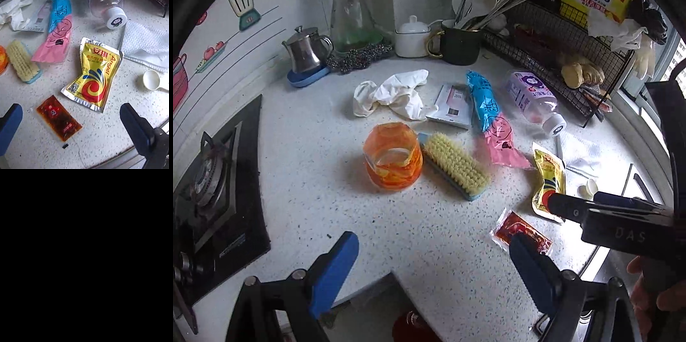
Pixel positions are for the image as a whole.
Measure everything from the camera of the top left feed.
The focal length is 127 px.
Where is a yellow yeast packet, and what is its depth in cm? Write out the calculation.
Position in the image: (93, 76)
Edge pixels: (80, 104), (105, 44)
Size in the image = √((105 − 80)² + (104 − 44)²) = 65 px
Real size ≈ 9.7 cm
Distance from the camera = focal length × real size / size in the image = 127 × 9.7 / 65 = 19.0 cm
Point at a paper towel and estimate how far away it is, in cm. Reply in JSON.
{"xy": [146, 45], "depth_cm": 17.6}
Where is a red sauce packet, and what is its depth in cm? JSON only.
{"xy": [59, 119], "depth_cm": 17.5}
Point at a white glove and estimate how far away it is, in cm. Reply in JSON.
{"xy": [8, 15], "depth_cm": 24.8}
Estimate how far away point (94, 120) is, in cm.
16.7
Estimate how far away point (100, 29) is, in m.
0.217
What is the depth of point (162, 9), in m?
0.202
